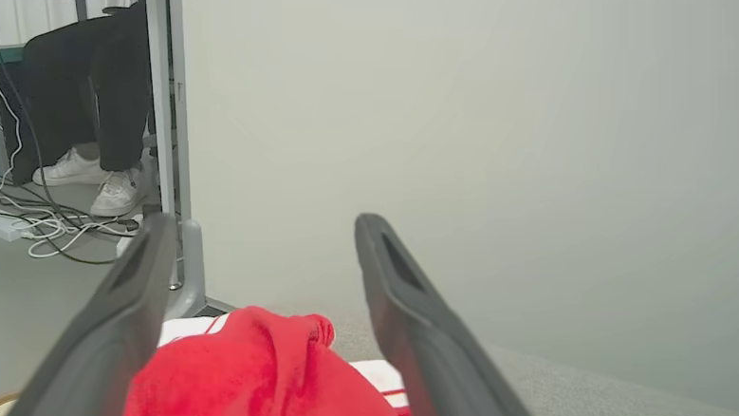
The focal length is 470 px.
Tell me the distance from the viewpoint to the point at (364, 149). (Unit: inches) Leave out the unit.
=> 27.3
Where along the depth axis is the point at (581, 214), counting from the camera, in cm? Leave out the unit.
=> 62.5
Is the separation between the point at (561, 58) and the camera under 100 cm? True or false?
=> true
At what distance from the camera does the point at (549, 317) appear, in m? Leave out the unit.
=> 0.680
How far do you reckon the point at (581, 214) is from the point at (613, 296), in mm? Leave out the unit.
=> 115
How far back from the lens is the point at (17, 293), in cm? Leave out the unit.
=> 99.6
